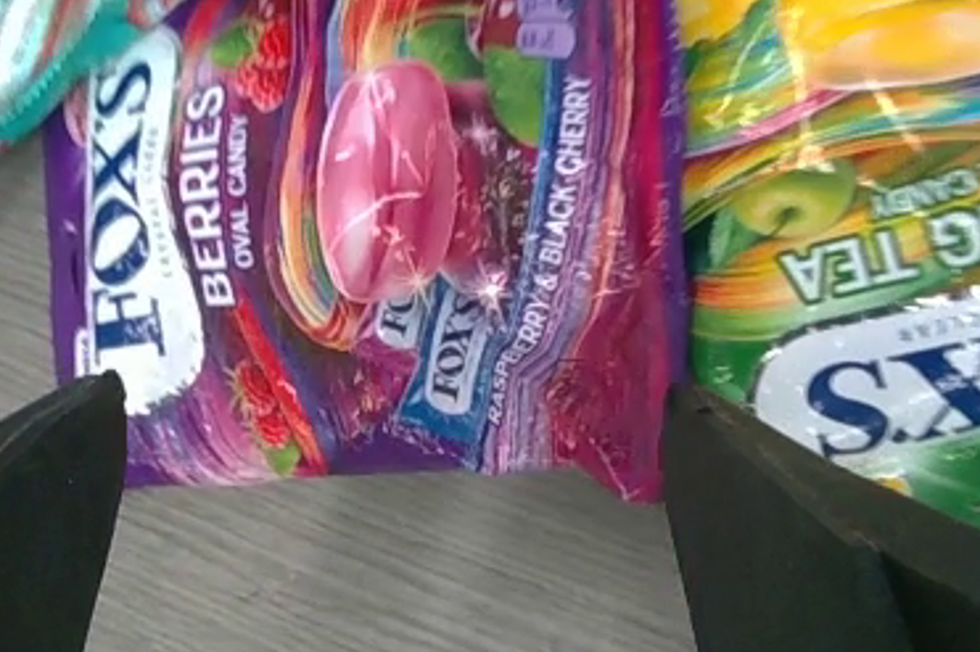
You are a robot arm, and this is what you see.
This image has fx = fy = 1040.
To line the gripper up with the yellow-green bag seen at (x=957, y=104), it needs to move 10.9cm to the right.
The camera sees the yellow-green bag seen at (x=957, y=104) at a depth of 19.8cm.
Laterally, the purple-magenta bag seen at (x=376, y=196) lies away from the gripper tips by 0.4cm to the left.
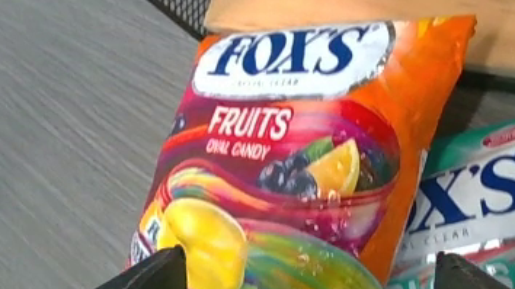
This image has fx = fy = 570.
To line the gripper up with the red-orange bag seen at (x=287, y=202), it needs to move 0.6cm to the left.
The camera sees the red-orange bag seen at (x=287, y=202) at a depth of 17.2cm.
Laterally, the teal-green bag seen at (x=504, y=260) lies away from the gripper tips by 5.6cm to the right.
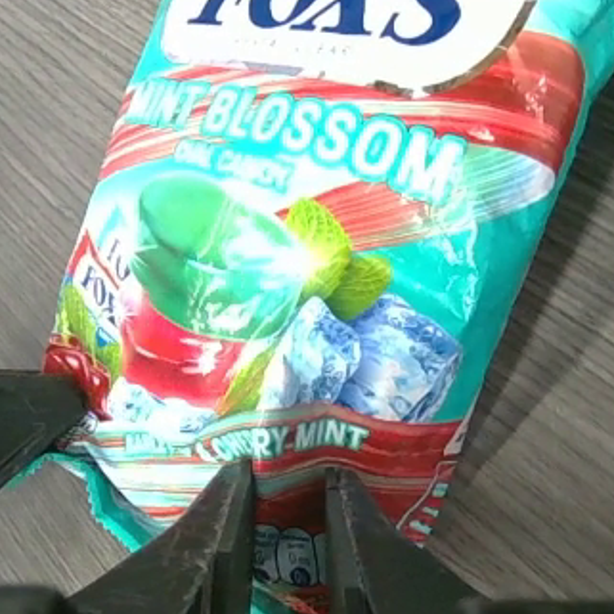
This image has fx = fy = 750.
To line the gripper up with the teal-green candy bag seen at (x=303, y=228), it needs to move 0.2cm to the right.
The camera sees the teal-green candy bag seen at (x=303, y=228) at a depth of 14.2cm.
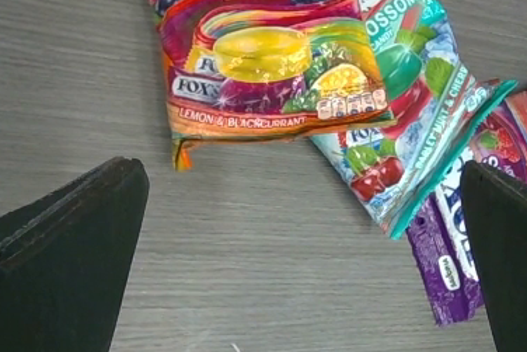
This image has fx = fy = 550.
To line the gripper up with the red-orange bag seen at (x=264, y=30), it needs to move 2.2cm to the left.
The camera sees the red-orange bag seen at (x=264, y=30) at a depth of 29.5cm.
